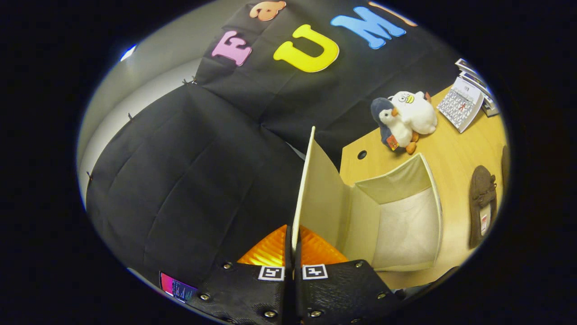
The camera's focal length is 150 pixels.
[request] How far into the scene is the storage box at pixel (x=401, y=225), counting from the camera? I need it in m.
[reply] 0.289
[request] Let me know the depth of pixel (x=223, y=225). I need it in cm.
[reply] 69.0
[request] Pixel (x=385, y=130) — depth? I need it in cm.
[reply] 42.8
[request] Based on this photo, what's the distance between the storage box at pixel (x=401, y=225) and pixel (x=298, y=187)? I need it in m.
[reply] 0.765
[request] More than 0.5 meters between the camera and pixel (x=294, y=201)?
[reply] yes
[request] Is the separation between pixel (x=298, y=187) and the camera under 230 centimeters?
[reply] yes
